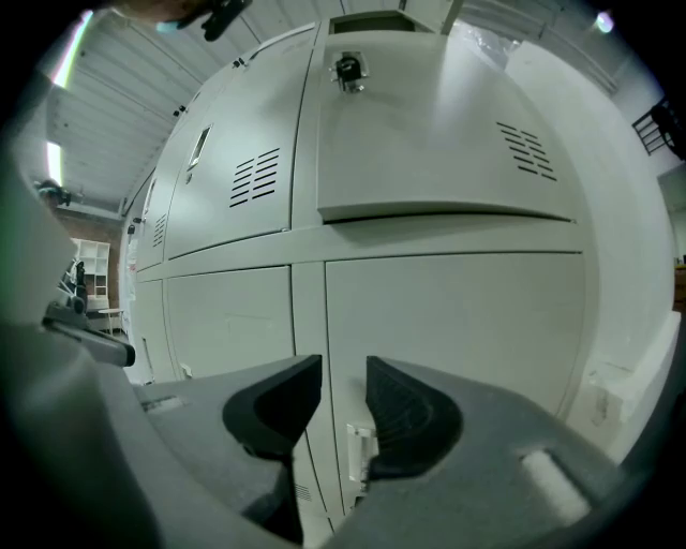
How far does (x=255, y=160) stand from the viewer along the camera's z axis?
6.22 inches

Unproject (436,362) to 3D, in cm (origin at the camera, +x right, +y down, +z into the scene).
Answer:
(7.4, 7.0, 10.9)

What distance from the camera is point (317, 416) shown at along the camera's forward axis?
0.428 feet

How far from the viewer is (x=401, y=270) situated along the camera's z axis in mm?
119

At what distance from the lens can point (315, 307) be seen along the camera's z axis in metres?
0.134

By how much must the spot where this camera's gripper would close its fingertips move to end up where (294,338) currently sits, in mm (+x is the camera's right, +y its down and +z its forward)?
(-38, 4, 31)

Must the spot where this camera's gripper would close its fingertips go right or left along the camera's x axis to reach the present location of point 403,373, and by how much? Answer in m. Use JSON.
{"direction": "right", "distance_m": 0.040}

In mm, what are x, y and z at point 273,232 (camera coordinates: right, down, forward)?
(-68, -42, 147)

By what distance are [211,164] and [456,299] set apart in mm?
360

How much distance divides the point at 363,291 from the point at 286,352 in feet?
0.303

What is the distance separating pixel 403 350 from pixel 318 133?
0.199 meters

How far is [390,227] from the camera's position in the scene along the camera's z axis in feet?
0.397

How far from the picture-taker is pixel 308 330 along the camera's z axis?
5.31 inches

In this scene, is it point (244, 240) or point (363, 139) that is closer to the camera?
point (363, 139)

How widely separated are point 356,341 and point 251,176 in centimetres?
21.0

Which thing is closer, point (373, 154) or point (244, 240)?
point (373, 154)

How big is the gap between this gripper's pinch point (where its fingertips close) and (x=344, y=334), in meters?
0.023

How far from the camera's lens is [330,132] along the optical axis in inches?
4.56

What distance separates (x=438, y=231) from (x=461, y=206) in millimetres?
26

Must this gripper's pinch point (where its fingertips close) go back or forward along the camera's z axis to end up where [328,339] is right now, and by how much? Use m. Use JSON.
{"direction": "forward", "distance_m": 0.025}

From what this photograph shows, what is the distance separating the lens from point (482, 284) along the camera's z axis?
0.103 metres

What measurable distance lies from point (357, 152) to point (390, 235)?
72 mm

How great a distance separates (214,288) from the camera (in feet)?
0.539

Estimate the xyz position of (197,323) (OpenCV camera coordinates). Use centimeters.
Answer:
(-20.2, 6.6, 17.3)

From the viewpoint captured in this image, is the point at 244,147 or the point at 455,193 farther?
the point at 244,147
